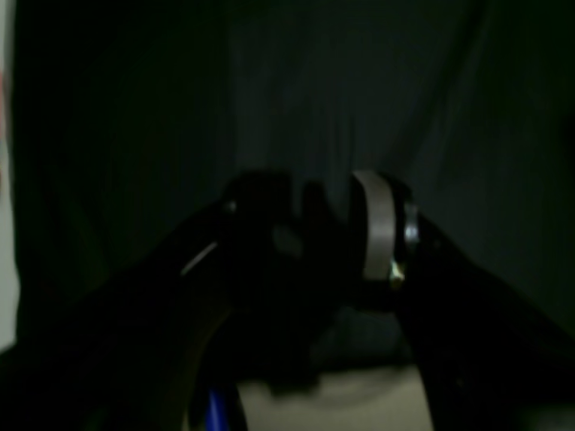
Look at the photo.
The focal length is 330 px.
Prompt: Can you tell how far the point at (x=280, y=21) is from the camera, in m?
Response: Roughly 0.279 m

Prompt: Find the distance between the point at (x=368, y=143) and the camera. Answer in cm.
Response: Roughly 24.7 cm

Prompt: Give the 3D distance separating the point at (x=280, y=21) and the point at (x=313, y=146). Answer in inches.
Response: Roughly 4.5 in

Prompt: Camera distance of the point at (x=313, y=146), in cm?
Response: Roughly 25.9 cm

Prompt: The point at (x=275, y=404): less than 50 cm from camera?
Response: Yep

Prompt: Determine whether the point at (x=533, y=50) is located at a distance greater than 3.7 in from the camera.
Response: Yep

